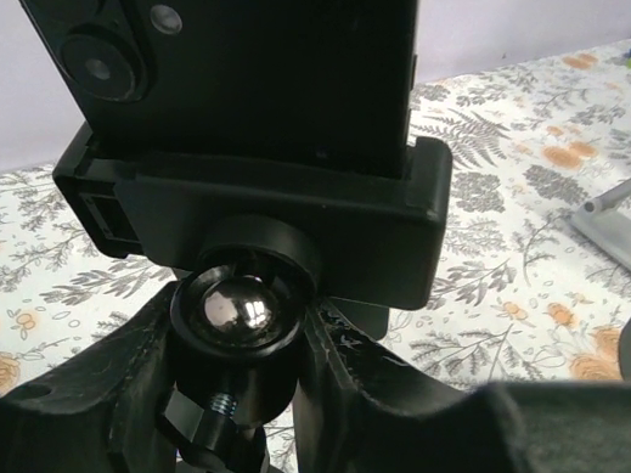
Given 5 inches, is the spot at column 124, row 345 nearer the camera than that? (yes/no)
yes
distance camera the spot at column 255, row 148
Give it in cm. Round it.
roughly 11 centimetres
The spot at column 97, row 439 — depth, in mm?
roughly 44 millimetres
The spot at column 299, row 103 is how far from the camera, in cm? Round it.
roughly 10 centimetres
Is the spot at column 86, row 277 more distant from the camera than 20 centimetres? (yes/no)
yes
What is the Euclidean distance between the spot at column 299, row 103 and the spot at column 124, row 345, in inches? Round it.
roughly 2 inches
